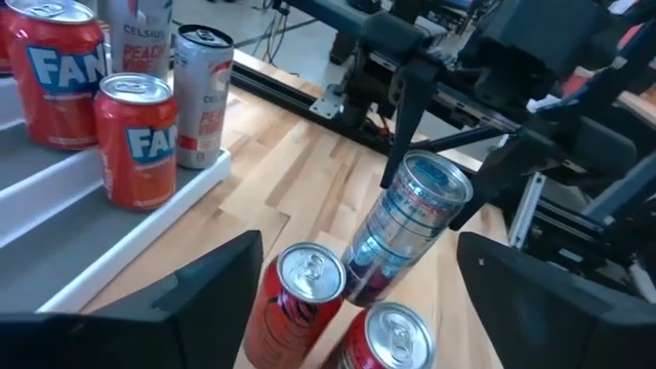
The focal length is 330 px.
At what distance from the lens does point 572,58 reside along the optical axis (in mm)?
161

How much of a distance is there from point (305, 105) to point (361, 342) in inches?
21.77

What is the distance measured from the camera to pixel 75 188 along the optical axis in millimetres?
319

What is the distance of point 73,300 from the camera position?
267 millimetres

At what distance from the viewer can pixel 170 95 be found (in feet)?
0.952

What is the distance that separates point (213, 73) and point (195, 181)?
13.2 centimetres

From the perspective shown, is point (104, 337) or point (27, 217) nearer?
point (104, 337)

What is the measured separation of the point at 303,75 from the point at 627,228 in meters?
2.847

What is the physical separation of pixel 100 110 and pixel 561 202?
36.58 inches

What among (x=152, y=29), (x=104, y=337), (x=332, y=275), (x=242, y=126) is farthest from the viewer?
(x=242, y=126)

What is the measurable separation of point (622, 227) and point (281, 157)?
674 millimetres

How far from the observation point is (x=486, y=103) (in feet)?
0.722

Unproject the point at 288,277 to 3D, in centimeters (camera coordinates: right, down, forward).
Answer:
(-2.8, 6.0, 22.3)

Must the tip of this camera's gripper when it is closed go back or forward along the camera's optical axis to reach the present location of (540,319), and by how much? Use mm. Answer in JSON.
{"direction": "back", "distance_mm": 39}

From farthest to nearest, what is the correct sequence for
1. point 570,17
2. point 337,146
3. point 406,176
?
1. point 337,146
2. point 406,176
3. point 570,17

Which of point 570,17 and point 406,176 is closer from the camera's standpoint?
point 570,17

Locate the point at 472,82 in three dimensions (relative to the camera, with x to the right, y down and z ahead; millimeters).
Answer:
(95, -71, 222)

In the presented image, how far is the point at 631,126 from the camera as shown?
2.047m

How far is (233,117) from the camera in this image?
601 mm

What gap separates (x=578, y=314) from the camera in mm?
61

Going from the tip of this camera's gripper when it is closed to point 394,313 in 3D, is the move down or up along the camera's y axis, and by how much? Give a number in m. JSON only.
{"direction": "down", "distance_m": 0.074}

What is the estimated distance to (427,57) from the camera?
0.718 ft

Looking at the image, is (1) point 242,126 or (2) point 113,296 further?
(1) point 242,126

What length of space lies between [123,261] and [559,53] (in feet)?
1.222

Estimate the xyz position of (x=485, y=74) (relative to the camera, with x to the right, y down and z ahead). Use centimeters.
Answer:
(9.9, -7.3, 21.2)

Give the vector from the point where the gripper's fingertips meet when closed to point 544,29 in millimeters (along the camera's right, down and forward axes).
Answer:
(96, -98, 53)

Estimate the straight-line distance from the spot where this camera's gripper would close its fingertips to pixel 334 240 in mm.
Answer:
347
